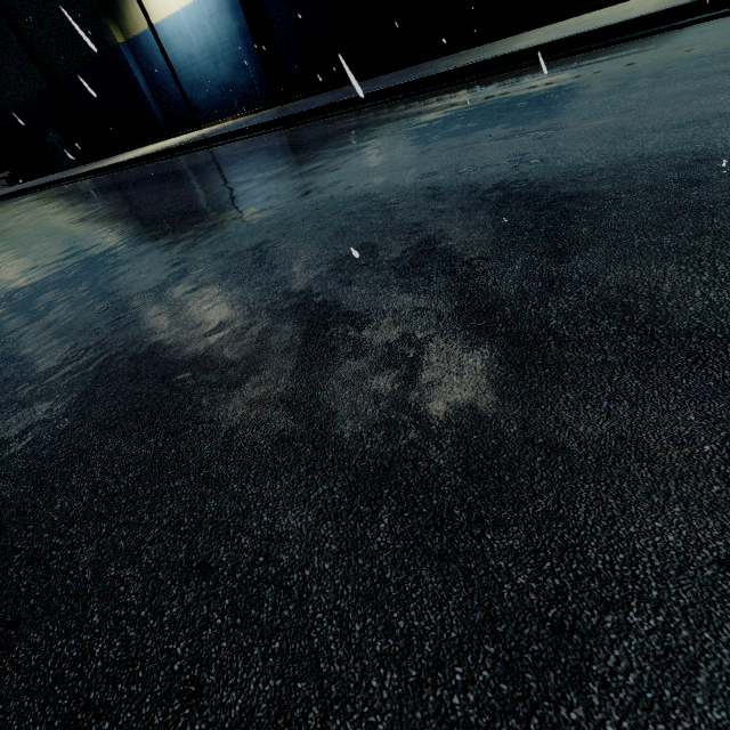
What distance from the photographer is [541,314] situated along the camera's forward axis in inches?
65.2

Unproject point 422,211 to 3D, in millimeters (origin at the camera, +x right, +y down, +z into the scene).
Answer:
(471, -1254, 2984)

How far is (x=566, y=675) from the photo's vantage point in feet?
2.53

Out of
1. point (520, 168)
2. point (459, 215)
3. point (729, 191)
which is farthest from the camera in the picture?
point (520, 168)

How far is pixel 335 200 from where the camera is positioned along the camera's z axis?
12.8 feet

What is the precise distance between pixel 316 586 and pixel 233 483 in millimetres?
540

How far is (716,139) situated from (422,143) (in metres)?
3.15

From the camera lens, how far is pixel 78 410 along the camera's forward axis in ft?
6.81

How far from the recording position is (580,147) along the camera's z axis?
10.3 ft

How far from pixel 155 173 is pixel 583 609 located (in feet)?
45.1

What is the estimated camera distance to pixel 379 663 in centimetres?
87

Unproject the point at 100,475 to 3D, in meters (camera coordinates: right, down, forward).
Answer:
(-1.17, 0.49, 1.62)

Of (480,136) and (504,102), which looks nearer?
(480,136)

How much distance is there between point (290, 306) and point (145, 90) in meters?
30.5

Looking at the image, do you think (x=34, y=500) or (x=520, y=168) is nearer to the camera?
(x=34, y=500)

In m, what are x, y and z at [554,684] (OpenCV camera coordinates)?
(0.40, 0.67, 0.77)

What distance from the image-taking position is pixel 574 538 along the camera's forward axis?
96 cm

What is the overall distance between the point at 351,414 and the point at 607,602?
96 centimetres

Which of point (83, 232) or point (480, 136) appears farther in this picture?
point (83, 232)

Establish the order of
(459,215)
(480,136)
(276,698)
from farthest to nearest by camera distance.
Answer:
1. (480,136)
2. (459,215)
3. (276,698)

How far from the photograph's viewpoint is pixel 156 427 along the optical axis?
1770mm

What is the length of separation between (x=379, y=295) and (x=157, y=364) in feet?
4.62

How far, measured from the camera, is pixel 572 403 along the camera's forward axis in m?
1.26
